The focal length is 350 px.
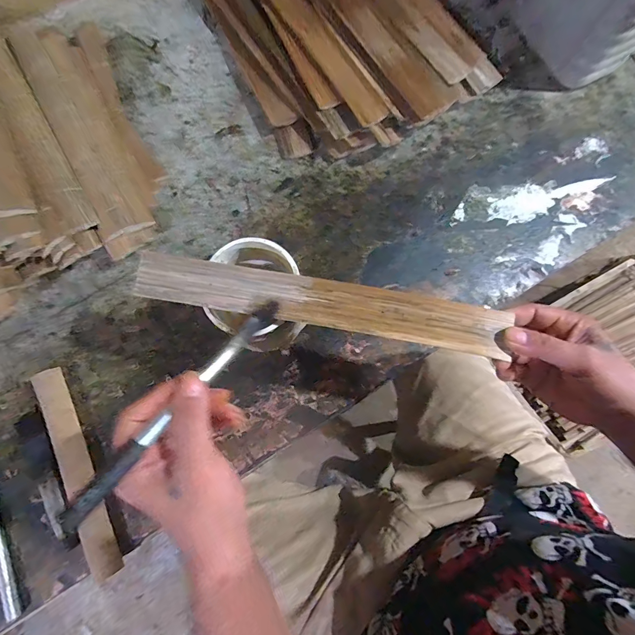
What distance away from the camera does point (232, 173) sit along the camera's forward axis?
492 millimetres

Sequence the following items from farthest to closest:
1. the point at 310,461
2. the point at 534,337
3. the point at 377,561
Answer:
the point at 310,461
the point at 377,561
the point at 534,337

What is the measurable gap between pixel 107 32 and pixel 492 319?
2.204 feet

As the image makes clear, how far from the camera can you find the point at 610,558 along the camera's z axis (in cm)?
24.6

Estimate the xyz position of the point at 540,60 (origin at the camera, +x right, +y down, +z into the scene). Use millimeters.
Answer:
(323, -372, 513)

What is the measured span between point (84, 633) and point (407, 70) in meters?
1.268

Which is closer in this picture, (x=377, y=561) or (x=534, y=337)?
(x=534, y=337)

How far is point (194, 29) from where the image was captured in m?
0.538

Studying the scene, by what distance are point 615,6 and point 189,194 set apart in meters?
0.563

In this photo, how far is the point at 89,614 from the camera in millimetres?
836

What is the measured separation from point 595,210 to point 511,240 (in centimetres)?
12.6

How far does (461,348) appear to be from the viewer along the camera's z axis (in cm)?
31.1

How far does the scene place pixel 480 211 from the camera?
18.95 inches

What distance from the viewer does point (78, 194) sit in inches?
16.99

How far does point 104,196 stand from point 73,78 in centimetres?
19.8

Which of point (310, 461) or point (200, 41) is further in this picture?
point (310, 461)

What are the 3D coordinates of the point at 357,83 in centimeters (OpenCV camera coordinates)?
(5.2, -30.5, 46.2)

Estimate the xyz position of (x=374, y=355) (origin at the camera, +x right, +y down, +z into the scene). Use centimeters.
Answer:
(6.9, 4.6, 43.4)

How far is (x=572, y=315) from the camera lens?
315 mm

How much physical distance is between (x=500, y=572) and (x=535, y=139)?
527mm

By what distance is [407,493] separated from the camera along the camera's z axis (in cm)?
44.8

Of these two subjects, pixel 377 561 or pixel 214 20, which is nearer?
pixel 377 561

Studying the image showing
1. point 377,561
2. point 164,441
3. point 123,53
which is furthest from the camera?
point 123,53
